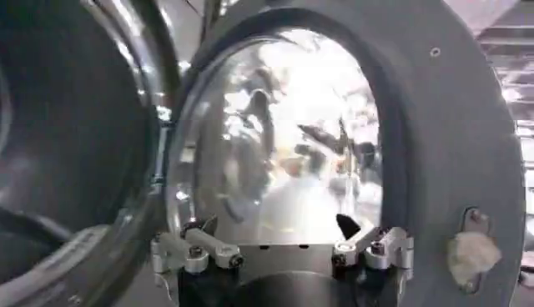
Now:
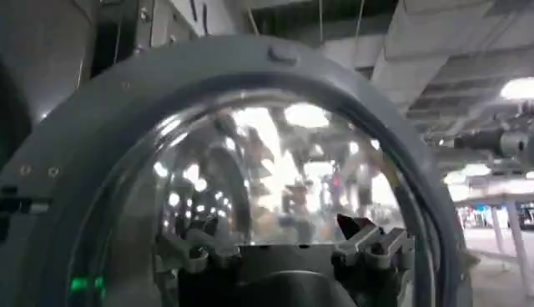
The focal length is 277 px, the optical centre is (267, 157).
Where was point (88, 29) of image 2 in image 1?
[196, 24]
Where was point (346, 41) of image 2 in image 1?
out of view
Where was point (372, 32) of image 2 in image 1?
out of view
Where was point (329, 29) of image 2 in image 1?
out of view
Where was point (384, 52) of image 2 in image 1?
out of view
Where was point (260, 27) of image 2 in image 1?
out of view
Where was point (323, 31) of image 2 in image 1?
out of view
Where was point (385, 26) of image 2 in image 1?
out of view
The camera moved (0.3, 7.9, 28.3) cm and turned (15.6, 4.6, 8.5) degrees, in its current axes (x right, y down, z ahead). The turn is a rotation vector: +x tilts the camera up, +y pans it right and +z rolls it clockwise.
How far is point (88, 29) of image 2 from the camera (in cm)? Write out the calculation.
Match in image 1: (196, 24)
Lens distortion: small
With the camera's turn undone = (196, 24) rotated by (-15.6, -4.6, -8.5) degrees = (166, 118)
Parallax in y = 118 - 29 = 89 px
Pixels from centre = 118 - 157 = -39 px
Depth = (focal length * move down - pixels from centre * move ahead) / parallax = (277 * 7.9 - (-39) * 28.3) / 89 = (2188.3 - (-1103.7)) / 89 = 3292 / 89 = 37.0 cm
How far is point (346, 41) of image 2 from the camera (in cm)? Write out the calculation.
Match in image 1: out of view, so can't triangulate
Estimated depth ≈ 513.8 cm
